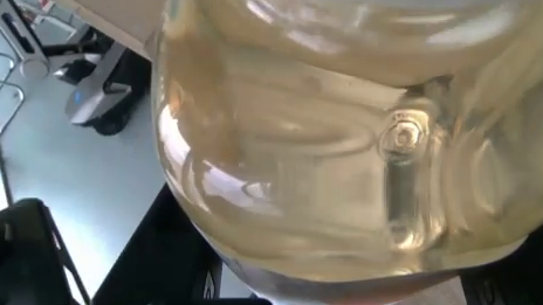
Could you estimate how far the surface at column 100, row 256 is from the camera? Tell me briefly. 1.70m.
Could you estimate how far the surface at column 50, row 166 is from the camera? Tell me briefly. The surface at column 50, row 166 sits about 2.15m away.
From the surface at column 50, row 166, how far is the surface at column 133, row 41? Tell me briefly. Roughly 1.80m in a straight line.
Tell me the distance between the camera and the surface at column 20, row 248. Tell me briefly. I'd say 0.52m.
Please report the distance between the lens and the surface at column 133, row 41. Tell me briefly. Roughly 0.64m from the viewpoint.
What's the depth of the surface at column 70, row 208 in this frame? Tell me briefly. Maybe 1.93m.
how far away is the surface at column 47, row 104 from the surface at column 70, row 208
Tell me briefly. Roughly 0.86m in a straight line.
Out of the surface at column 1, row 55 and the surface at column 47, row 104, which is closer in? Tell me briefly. The surface at column 47, row 104 is closest.
